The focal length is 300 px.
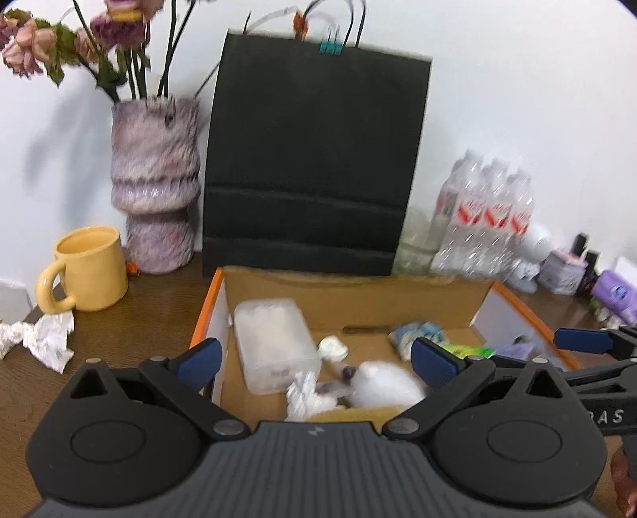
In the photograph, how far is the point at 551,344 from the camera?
23.1cm

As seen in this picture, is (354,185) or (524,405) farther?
(354,185)

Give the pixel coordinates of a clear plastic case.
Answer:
(275,342)

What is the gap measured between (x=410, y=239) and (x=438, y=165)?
14.3 centimetres

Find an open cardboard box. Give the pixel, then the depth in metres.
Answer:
(358, 285), 0.307 metres

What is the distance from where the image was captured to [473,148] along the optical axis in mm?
445

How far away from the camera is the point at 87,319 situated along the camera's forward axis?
0.892ft

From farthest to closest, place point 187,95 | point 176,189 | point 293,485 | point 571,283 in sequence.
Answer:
point 571,283 > point 187,95 > point 176,189 > point 293,485

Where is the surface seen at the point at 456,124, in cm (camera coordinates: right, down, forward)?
(23.7, -24.5, 42.5)

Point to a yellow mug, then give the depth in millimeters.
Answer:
[85, 271], 264 millimeters

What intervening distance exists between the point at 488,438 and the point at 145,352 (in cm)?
29.7

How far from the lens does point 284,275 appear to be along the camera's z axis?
11.59 inches

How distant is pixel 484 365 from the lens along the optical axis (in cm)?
8.5

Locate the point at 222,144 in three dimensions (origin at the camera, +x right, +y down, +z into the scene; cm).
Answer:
(-11.2, -14.6, 31.5)

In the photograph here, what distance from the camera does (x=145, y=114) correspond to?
274 mm

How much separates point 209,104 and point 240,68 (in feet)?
0.388

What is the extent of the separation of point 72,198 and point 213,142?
370 millimetres

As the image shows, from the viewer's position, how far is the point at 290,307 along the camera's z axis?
28.8 centimetres

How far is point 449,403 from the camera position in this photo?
0.219 feet
